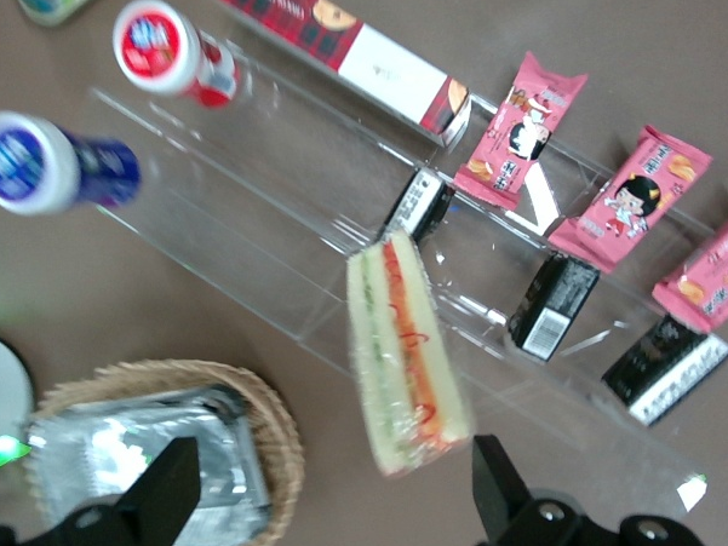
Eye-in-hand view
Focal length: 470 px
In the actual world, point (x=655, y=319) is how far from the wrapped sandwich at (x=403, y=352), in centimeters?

31.1 centimeters

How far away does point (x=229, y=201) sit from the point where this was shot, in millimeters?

499 millimeters

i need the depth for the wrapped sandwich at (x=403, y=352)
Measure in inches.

10.2 inches

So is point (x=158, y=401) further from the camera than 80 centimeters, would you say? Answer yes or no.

No

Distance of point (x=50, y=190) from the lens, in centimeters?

27.5 centimeters

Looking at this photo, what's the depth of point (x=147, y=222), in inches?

20.5 inches

